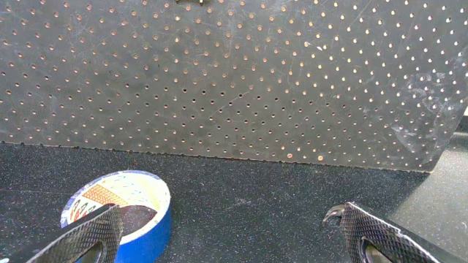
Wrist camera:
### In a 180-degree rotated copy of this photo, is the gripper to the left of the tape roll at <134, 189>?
Yes

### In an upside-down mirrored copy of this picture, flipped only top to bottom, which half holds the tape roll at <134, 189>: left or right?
Left

